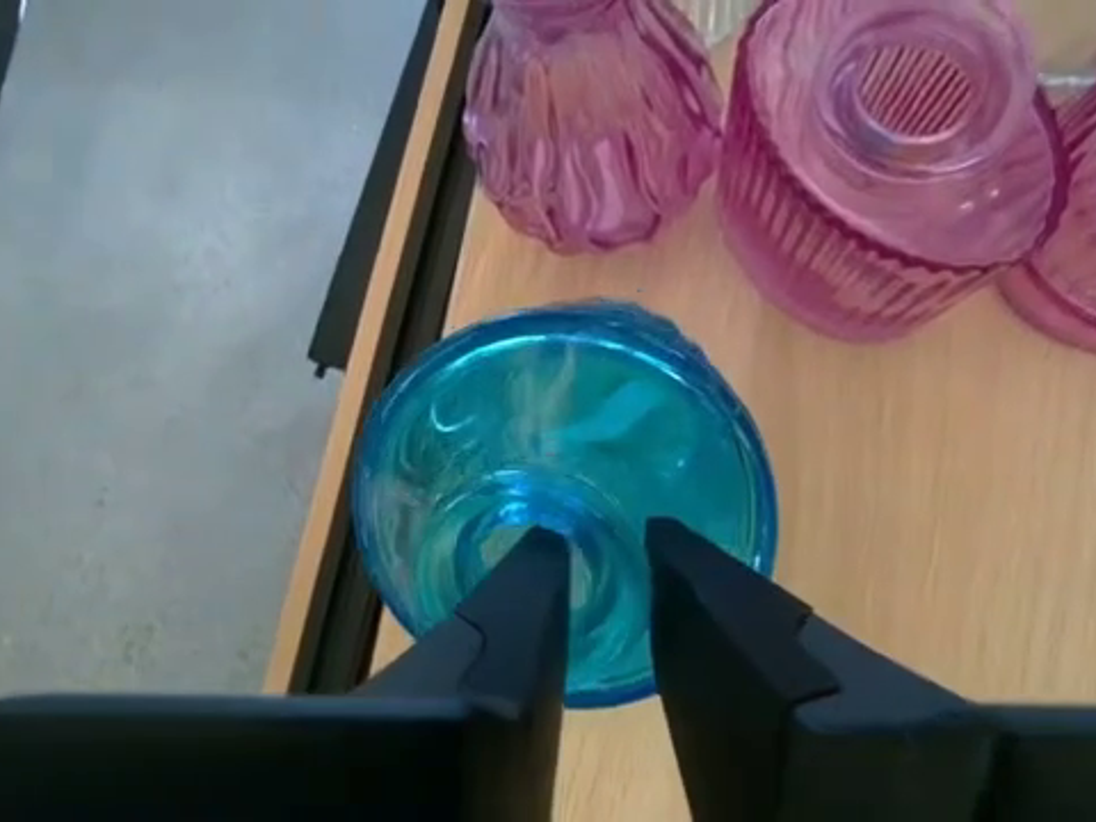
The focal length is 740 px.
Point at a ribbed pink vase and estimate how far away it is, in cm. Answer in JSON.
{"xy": [590, 129], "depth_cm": 15.0}
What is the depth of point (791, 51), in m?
0.136
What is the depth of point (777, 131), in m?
0.137
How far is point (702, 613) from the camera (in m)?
0.078
